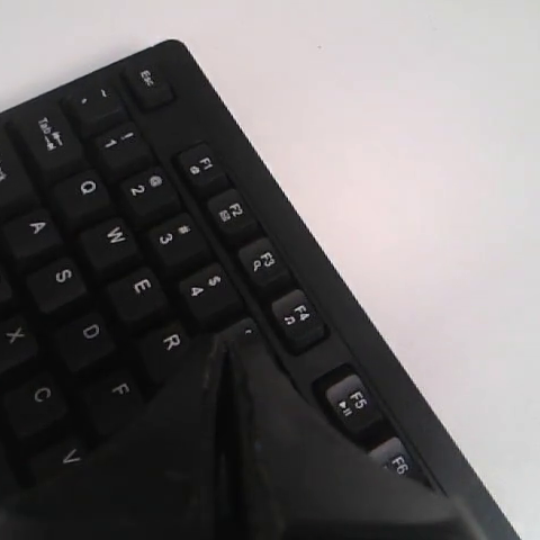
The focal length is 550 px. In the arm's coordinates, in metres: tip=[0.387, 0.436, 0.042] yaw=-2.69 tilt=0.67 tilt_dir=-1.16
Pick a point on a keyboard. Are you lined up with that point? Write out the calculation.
Keyboard: pixel (28, 294)
Where the gripper would land if lowered straight down: (216, 408)
Gap right in the image ≈ -0.055 m
Gap up in the image ≈ 0.031 m
Image right, in the arm's axes = (cos(yaw), sin(yaw)) = (cos(-2.69), sin(-2.69)) = (-0.900, -0.436)
Image up, in the arm's axes = (-sin(yaw), cos(yaw)) = (0.436, -0.900)
Move = gap right · image right + gap up · image up = -0.055 · (-0.900, -0.436) + 0.031 · (0.436, -0.900) = (0.063, -0.004) m
New position = tip + move = (0.387, 0.436) + (0.063, -0.004) = (0.450, 0.432) m
Length of the move = √(0.063² + (-0.004)²) = 0.063 m
Lined up (within 0.02 m)? 0.063 ≥ 0.02, so no
